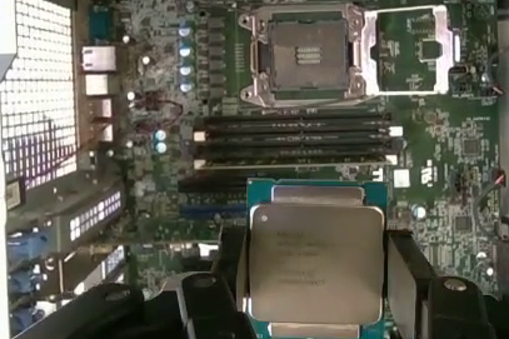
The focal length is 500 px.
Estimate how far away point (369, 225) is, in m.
0.159
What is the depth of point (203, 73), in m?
0.374
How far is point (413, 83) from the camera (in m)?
0.374
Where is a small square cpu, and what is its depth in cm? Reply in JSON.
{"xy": [315, 257], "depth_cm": 15.8}
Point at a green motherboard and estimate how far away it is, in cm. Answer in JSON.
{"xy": [304, 56], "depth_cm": 37.2}
